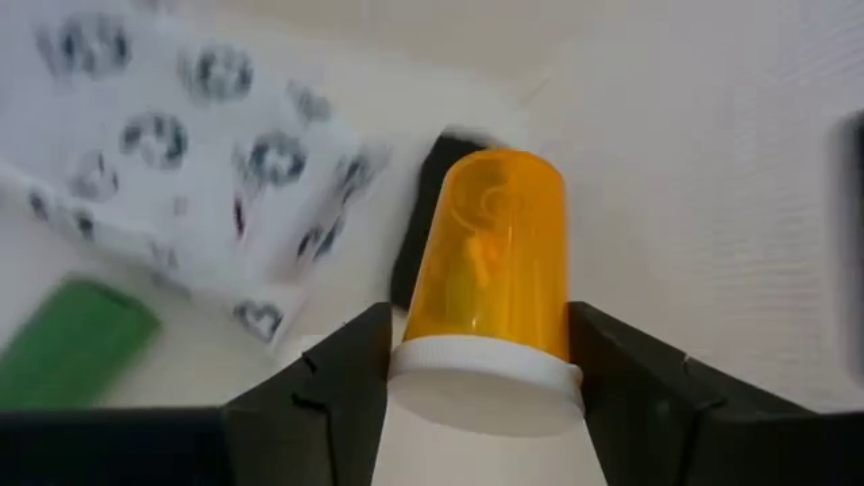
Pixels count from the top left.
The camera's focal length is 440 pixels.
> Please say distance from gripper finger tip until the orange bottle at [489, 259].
Looks like 2.3 centimetres.
